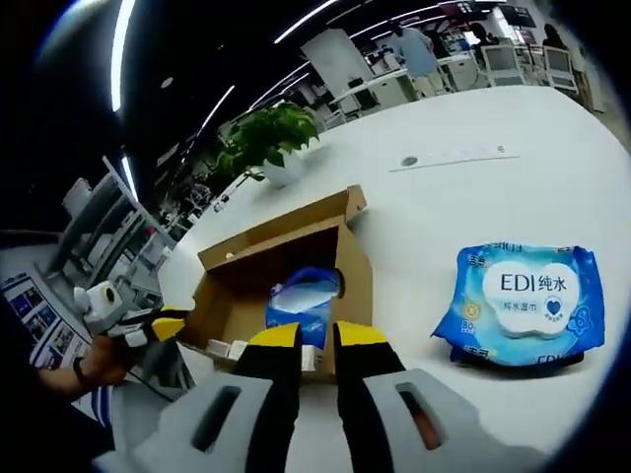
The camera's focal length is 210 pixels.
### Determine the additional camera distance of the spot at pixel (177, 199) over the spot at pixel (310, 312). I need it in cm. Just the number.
445.6

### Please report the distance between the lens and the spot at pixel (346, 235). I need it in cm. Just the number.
21.8

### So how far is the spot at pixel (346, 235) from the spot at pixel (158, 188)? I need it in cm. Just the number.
607.2

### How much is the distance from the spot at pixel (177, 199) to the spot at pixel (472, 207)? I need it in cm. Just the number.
599.6

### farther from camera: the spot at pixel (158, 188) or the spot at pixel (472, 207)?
spot at pixel (158, 188)

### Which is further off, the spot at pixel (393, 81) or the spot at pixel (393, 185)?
spot at pixel (393, 81)

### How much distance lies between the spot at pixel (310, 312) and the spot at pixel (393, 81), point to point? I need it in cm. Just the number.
309.0

